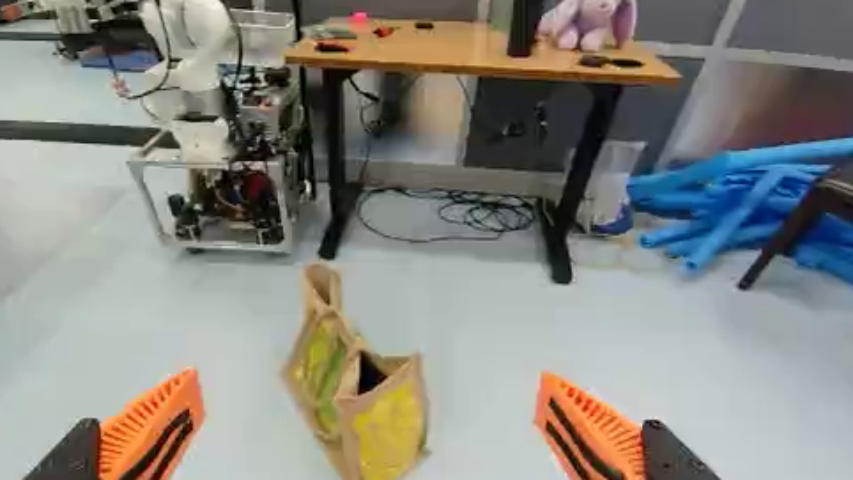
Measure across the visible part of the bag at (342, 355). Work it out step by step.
Physical size: about 48.8 cm
Opposite edges: (304, 293), (409, 466)
Size in pixels = sqrt((409 - 304)^2 + (466 - 293)^2) = 202 px
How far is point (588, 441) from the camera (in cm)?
14.0
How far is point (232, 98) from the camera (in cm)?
126.4
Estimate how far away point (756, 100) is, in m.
1.574
